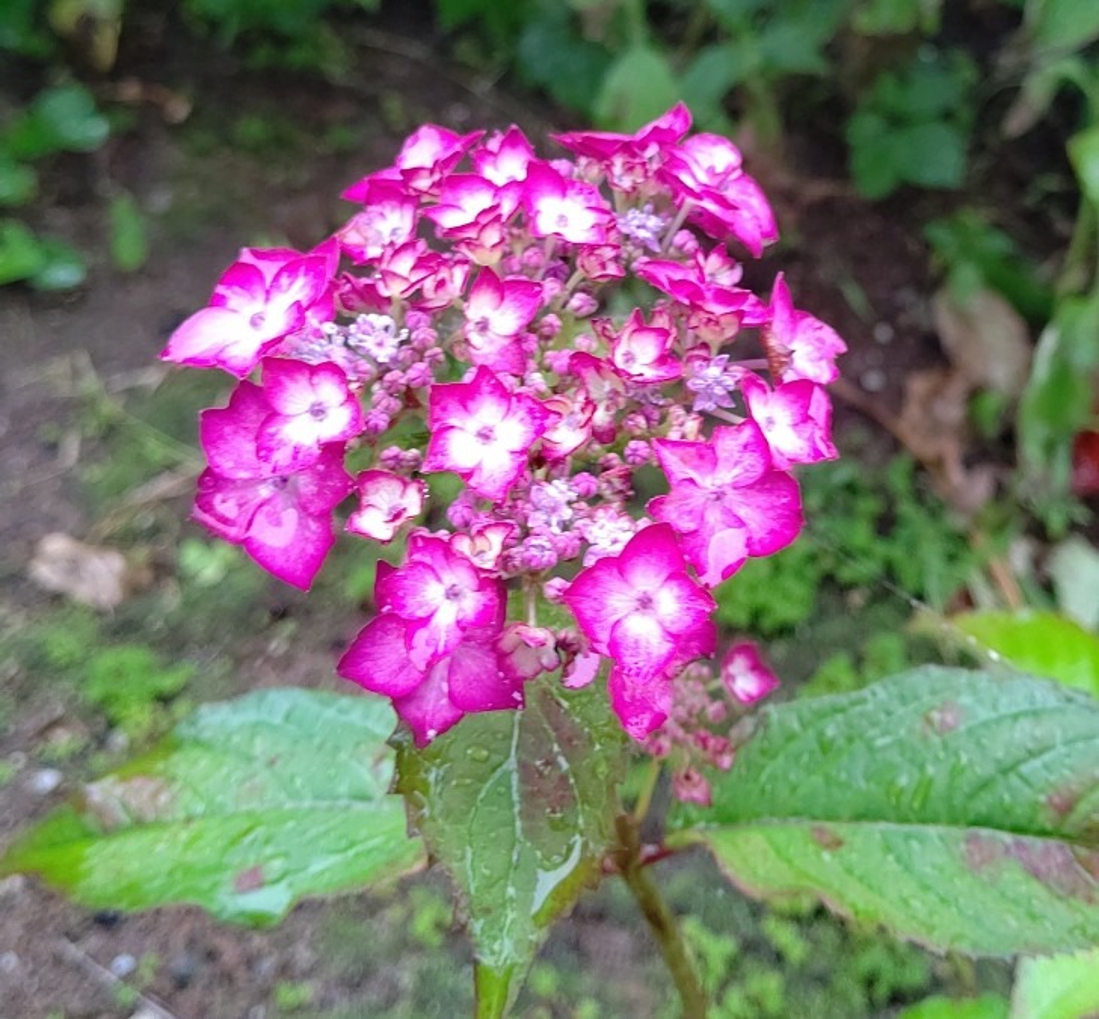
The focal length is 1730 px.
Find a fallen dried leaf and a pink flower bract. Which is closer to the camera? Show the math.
Fallen dried leaf: at (83, 571), depth ≈ 56.8 cm
Pink flower bract: at (726, 500), depth ≈ 35.3 cm
Depths: 35.3 < 56.8
Answer: pink flower bract
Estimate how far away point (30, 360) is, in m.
0.63
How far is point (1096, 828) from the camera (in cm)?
39.0
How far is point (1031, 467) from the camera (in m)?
0.60
